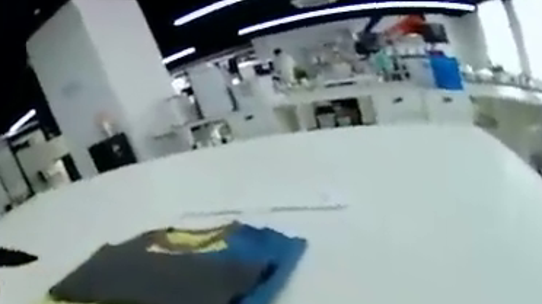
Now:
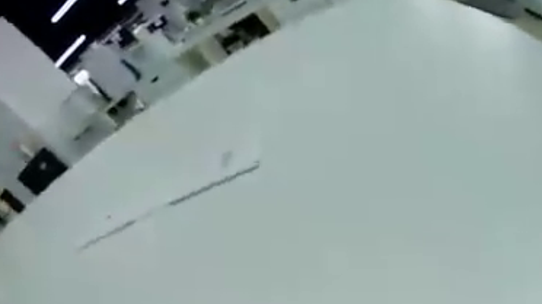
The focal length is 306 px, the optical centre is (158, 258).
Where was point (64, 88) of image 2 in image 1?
[167, 88]
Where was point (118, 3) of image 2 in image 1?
[238, 33]
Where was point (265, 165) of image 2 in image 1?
[346, 210]
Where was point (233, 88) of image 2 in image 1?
[330, 154]
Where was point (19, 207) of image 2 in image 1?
[76, 175]
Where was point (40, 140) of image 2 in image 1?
[123, 124]
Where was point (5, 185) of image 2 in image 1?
[70, 150]
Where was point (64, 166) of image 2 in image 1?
[135, 158]
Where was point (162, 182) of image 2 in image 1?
[264, 196]
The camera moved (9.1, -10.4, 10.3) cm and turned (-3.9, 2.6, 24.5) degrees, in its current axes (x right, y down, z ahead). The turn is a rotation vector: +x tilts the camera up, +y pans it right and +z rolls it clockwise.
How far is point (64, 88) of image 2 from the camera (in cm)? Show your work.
Same point in image 1: (167, 88)
Lens distortion: too large to triangulate
Depth ≈ 282.7 cm
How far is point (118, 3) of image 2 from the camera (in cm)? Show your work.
Same point in image 1: (238, 33)
Lens distortion: too large to triangulate
Depth ≈ 483.5 cm
